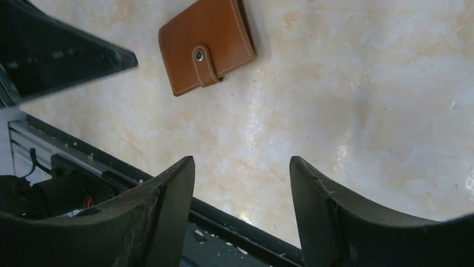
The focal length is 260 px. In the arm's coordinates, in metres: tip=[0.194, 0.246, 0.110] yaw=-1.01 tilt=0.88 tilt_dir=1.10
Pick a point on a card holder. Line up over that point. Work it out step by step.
Card holder: at (205, 39)
Spot straight below the gripper: (301, 134)
Gap right in the image ≈ -0.088 m
Gap up in the image ≈ 0.085 m
Image right, in the arm's axes = (cos(yaw), sin(yaw)) = (cos(-1.01), sin(-1.01)) = (0.532, -0.847)
Image up, in the arm's axes = (-sin(yaw), cos(yaw)) = (0.847, 0.532)
Move = gap right · image right + gap up · image up = -0.088 · (0.532, -0.847) + 0.085 · (0.847, 0.532) = (0.025, 0.120) m
Target = tip + move = (0.194, 0.246) + (0.025, 0.120) = (0.219, 0.366) m
Length of the move = √(0.025² + 0.120²) = 0.123 m
Lined up already (within 0.02 m)? 0.123 ≥ 0.02, so no
